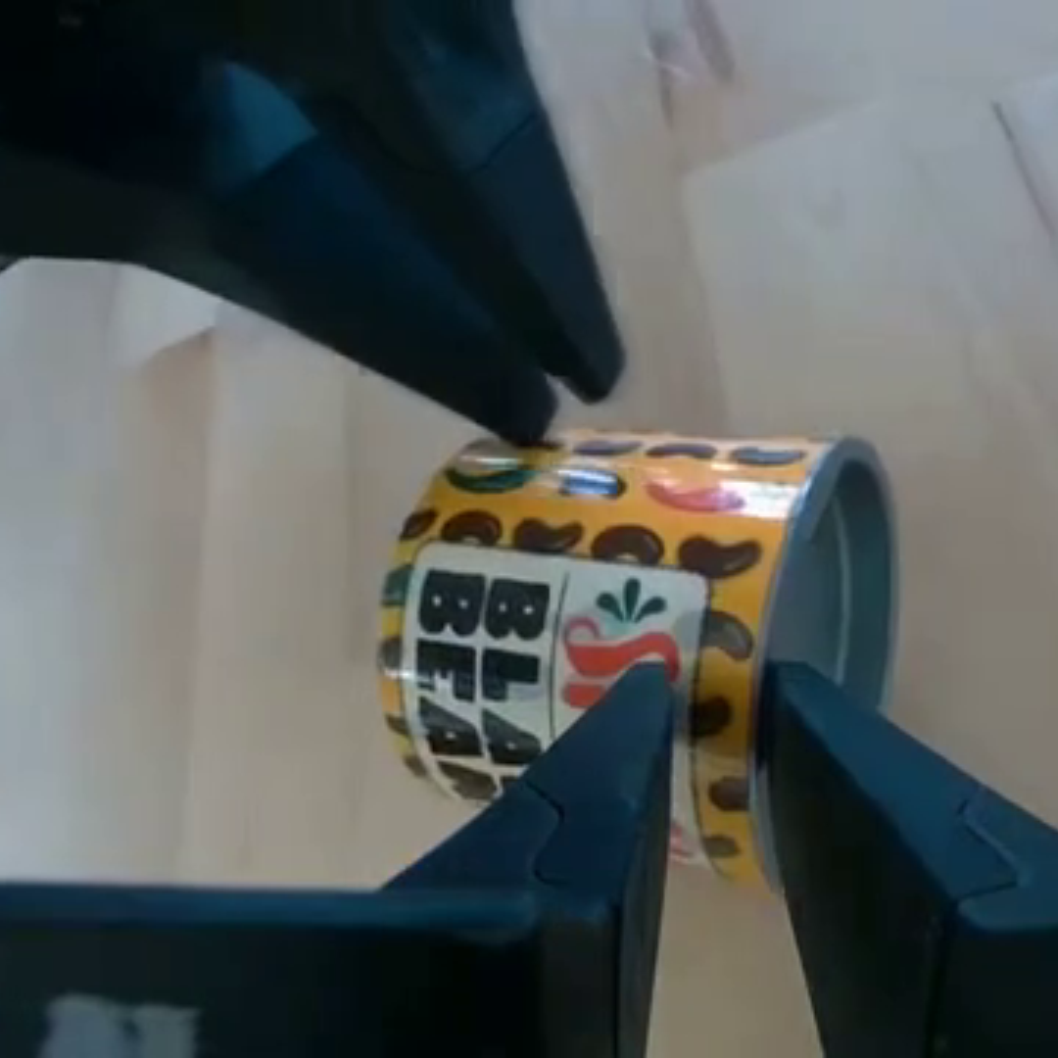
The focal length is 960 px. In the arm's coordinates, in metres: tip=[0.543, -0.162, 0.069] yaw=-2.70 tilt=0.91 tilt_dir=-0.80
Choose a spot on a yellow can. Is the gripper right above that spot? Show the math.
Yellow can: pixel (618, 633)
Where the gripper would land: (713, 703)
Gap right in the image ≈ -0.010 m
Gap up in the image ≈ 0.009 m
Image right, in the arm's axes = (cos(yaw), sin(yaw)) = (cos(-2.70), sin(-2.70)) = (-0.904, -0.427)
Image up, in the arm's axes = (-sin(yaw), cos(yaw)) = (0.427, -0.904)
Move = gap right × image right + gap up × image up = -0.010 × (-0.904, -0.427) + 0.009 × (0.427, -0.904) = (0.013, -0.004) m
New position = tip + move = (0.543, -0.162) + (0.013, -0.004) = (0.556, -0.166) m
Length of the move = √(0.013² + (-0.004)²) = 0.014 m
Lined up (within 0.02 m)? 0.014 < 0.02, so yes
